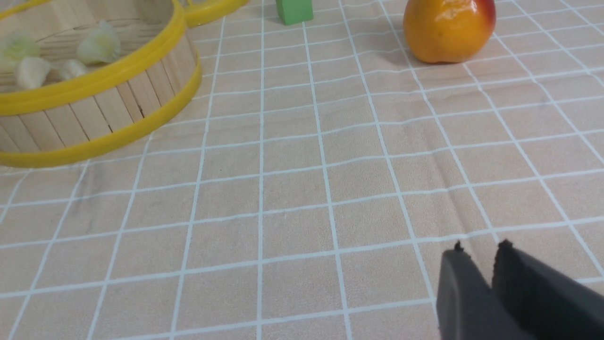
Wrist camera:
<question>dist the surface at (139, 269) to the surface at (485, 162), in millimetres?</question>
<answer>251</answer>
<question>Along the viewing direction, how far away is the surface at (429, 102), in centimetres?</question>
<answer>37.5</answer>
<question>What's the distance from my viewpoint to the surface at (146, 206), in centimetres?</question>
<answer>31.8</answer>
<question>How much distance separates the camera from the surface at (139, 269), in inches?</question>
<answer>10.9</answer>
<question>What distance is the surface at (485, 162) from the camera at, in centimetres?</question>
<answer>31.4</answer>
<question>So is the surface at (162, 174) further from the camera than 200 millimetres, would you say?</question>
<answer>Yes</answer>
